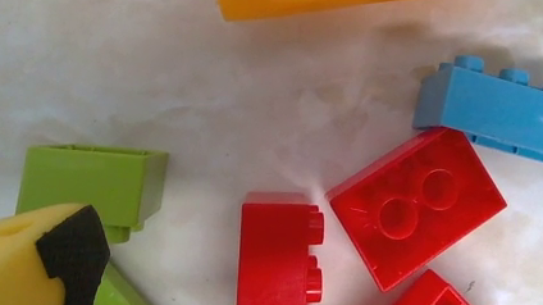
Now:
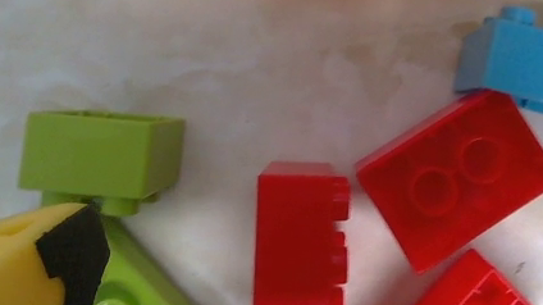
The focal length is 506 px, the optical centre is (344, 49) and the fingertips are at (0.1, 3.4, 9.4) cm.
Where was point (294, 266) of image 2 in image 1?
[274, 286]
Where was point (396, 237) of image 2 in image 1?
[363, 259]
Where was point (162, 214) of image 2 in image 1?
[145, 243]
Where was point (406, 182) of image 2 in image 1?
[373, 209]
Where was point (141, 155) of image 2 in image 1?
[135, 186]
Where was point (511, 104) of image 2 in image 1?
[464, 139]
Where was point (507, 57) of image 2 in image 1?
[460, 98]
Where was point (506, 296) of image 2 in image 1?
out of view
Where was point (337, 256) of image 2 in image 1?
[312, 276]
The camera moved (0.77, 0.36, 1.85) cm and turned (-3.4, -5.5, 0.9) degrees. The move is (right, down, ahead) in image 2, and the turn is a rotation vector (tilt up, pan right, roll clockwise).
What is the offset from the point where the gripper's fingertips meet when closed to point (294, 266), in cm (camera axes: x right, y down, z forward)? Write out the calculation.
Match in image 1: (274, 286)
Lens distortion: small
Corrected for the turn = (274, 286) rotated by (3.4, 5.5, -0.9) degrees = (328, 249)
Disparity in x = 328 - 294 = 34 px
Pixels from centre = 328 - 344 = -16 px
Depth = (focal length * move right - pixels from centre * move ahead) / disparity = (506 * 0.77 - (-16) * 1.85) / 34 = (389.62 - (-29.6)) / 34 = 419.22 / 34 = 12.3 cm
Right of the camera = (x - centre x) * depth / focal length = (294 - 344) * 12.3 / 506 = -1.2 cm
Down from the camera = (y - centre y) * depth / focal length = (266 - 49) * 12.3 / 506 = 5.3 cm
From the fingertips = (right, down, depth) - fingertips = (-1.2, 5.3, 12.3) - (0.1, 3.4, 9.4) = (-1.3, 1.9, 2.9) cm
Is that point where the fingertips would close? no
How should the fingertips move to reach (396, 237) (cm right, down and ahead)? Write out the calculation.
Match in image 1: (363, 259)
Lens distortion: small
Corrected for the turn = (363, 259) rotated by (3.4, 5.5, -0.9) degrees = (414, 225)
Disparity in x = 414 - 396 = 18 px
Pixels from centre = 414 - 344 = 70 px
Depth = (focal length * move right - pixels from centre * move ahead) / disparity = (506 * 0.77 - 70 * 1.85) / 18 = (389.62 - 129.5) / 18 = 260.12 / 18 = 14.5 cm
Right of the camera = (x - centre x) * depth / focal length = (396 - 344) * 14.5 / 506 = 1.5 cm
Down from the camera = (y - centre y) * depth / focal length = (237 - 49) * 14.5 / 506 = 5.4 cm
From the fingertips = (right, down, depth) - fingertips = (1.5, 5.4, 14.5) - (0.1, 3.4, 9.4) = (1.4, 2.0, 5.1) cm
Is that point where the fingertips would close? no
